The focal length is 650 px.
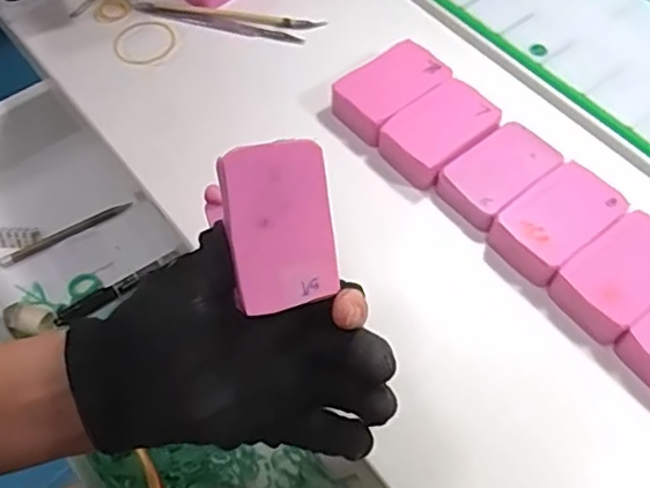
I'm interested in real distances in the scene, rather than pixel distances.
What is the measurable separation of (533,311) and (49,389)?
0.253 meters

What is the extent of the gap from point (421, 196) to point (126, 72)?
23.1 centimetres

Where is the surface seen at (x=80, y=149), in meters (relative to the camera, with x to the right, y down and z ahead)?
(-0.205, -0.079, 0.546)

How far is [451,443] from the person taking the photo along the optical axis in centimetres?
32.8

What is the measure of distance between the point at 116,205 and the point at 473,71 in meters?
0.298

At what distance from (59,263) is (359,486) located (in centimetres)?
29.2

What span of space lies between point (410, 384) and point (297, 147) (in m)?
0.143

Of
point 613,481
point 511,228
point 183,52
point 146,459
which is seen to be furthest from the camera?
point 183,52

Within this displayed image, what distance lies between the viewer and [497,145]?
15.96 inches

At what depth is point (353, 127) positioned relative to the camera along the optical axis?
0.424 m

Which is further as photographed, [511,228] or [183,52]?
[183,52]

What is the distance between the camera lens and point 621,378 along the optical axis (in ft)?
1.132

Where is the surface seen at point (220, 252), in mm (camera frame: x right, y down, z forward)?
(-45, 4, 281)

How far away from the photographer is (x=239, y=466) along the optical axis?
431 mm

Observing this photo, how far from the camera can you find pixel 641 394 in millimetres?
339

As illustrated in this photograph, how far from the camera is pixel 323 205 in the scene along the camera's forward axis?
0.288 m

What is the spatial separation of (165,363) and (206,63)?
0.870 ft

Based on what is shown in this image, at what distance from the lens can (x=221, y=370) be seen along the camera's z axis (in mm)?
283

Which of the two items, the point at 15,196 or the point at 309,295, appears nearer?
the point at 309,295

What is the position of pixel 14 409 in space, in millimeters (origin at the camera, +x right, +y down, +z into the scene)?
(-136, 72, 285)

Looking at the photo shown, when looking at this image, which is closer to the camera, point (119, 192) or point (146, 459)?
point (146, 459)

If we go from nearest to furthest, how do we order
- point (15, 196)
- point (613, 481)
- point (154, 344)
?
point (154, 344) → point (613, 481) → point (15, 196)

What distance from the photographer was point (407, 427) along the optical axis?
33.0 centimetres
